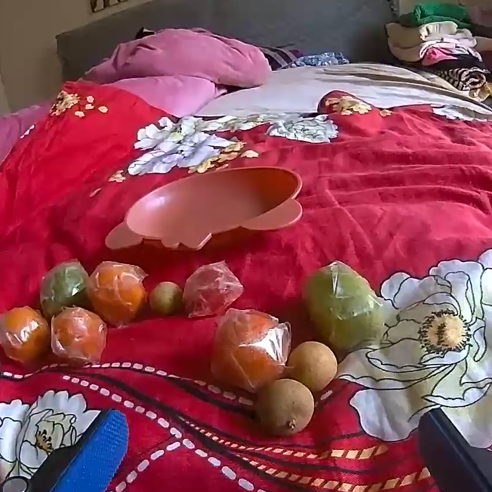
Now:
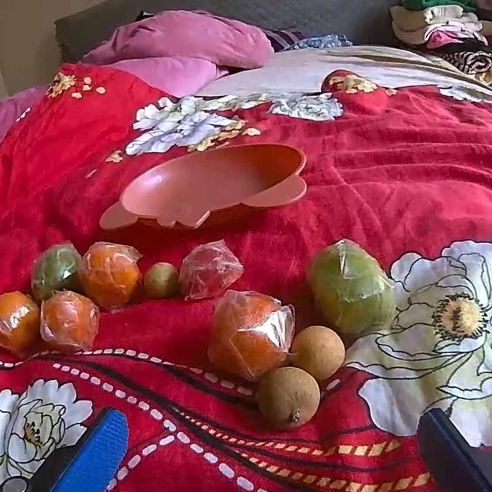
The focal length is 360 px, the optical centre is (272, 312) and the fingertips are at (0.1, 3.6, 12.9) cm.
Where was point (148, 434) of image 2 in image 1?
[155, 441]
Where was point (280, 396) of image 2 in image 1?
[278, 405]
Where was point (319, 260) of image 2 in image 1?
[314, 280]
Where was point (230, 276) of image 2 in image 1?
[231, 295]
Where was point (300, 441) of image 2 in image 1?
[296, 446]
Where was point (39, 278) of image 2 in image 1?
[48, 295]
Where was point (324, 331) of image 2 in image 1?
[318, 346]
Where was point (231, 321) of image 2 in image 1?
[233, 337]
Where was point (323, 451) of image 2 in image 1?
[317, 455]
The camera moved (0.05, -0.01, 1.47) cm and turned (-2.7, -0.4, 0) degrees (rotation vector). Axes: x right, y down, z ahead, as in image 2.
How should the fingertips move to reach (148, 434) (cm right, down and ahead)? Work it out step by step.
Match in image 1: (155, 441)
Lens distortion: large, but it mostly cancels out here
With the camera's turn undone = (155, 441) rotated by (2.7, 0.4, 0) degrees = (160, 422)
Parallax in x = 160 - 148 = 12 px
Pixels from centre = 160 - 272 = -112 px
Depth = (focal length * move right - pixels from centre * move ahead) / parallax = (360 * 0.05 - (-112) * 1.47) / 12 = (18 - (-164.64)) / 12 = 182.64 / 12 = 15.2 cm
Right of the camera: about -5.7 cm
Down from the camera: about 5.7 cm
Offset = (right, down, depth) - fingertips = (-5.7, 5.7, 15.2) - (0.1, 3.6, 12.9) = (-5.8, 2.1, 2.3) cm
Between the fingers? no
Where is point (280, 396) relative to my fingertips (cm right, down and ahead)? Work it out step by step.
Match in image 1: (278, 405)
Lens distortion: small
With the camera's turn undone = (278, 405) rotated by (2.7, 0.4, 0) degrees = (280, 387)
Parallax in y = 387 - 396 = -9 px, too small to triangulate
Depth by eye: about 14.4 cm
Right of the camera = (x - centre x) * depth / focal length = (280 - 272) * 14.4 / 360 = 0.3 cm
Down from the camera = (y - centre y) * depth / focal length = (396 - 312) * 14.4 / 360 = 3.4 cm
Offset = (right, down, depth) - fingertips = (0.3, 3.4, 14.4) - (0.1, 3.6, 12.9) = (0.2, -0.2, 1.5) cm
Between the fingers? maybe
